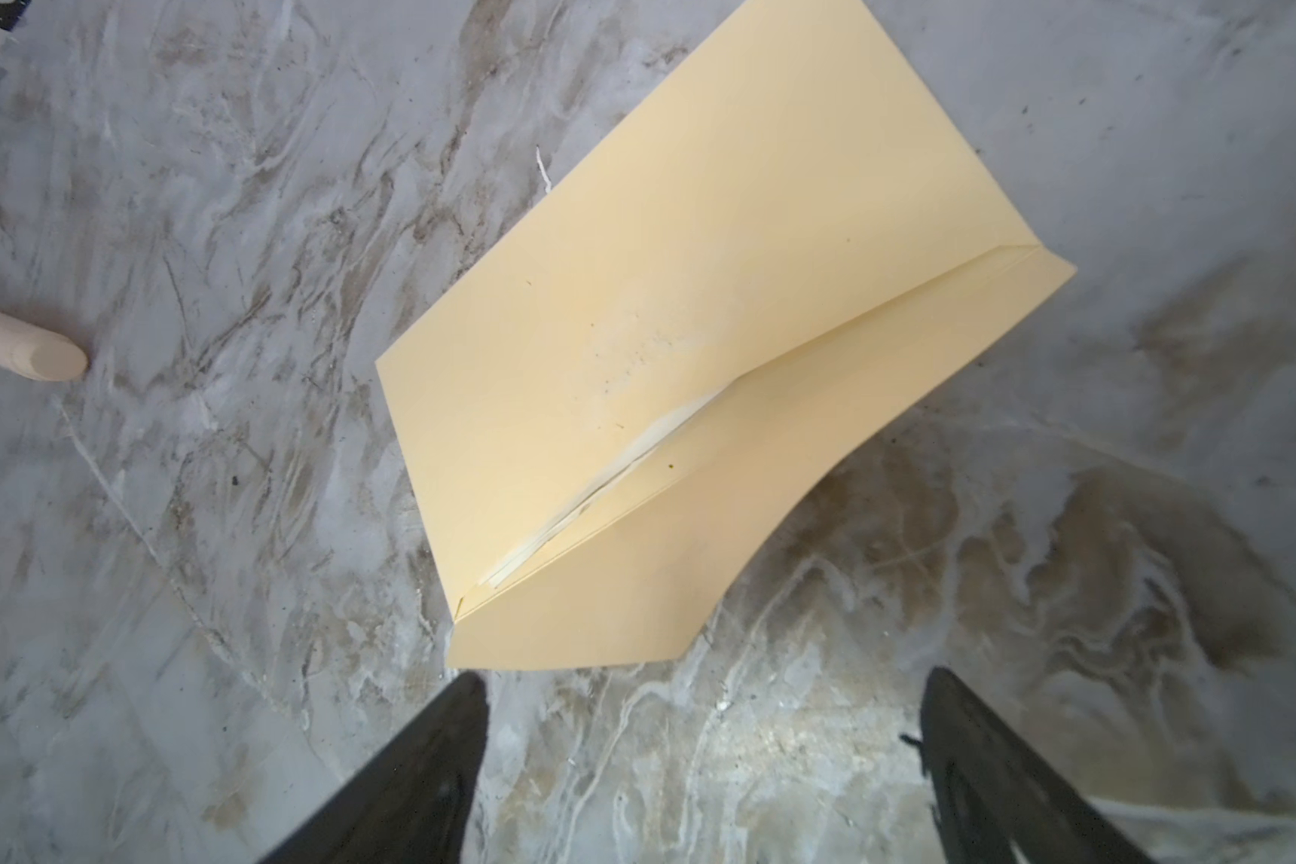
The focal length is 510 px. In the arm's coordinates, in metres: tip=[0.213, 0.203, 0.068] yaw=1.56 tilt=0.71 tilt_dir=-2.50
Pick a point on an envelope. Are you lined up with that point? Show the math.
Envelope: at (784, 253)
Going straight down, the gripper lands at: (786, 613)
Gap right in the image ≈ 0.001 m
Gap up in the image ≈ 0.096 m
Image right, in the arm's axes = (cos(yaw), sin(yaw)) = (cos(1.56), sin(1.56)) = (0.011, 1.000)
Image up, in the arm's axes = (-sin(yaw), cos(yaw)) = (-1.000, 0.011)
Move = gap right · image right + gap up · image up = 0.001 · (0.011, 1.000) + 0.096 · (-1.000, 0.011) = (-0.096, 0.002) m
New position = tip + move = (0.213, 0.203) + (-0.096, 0.002) = (0.117, 0.205) m
Distance to move = √((-0.096)² + 0.002²) = 0.096 m
Lined up (within 0.02 m)? 0.096 ≥ 0.02, so no
